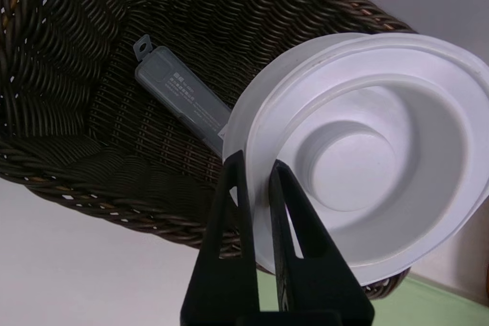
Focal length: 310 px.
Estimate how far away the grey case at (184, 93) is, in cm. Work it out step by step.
Actual size: about 3.7 cm
Edge pixels: (169, 110), (199, 78)
Size in pixels = sqrt((199 - 169)^2 + (110 - 78)^2) = 44 px
Depth = focal length * actual size / size in pixels = 310 * 3.7 / 44 = 26.1 cm
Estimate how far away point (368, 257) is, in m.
0.166
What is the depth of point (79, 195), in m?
0.162
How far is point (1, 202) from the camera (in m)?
0.237
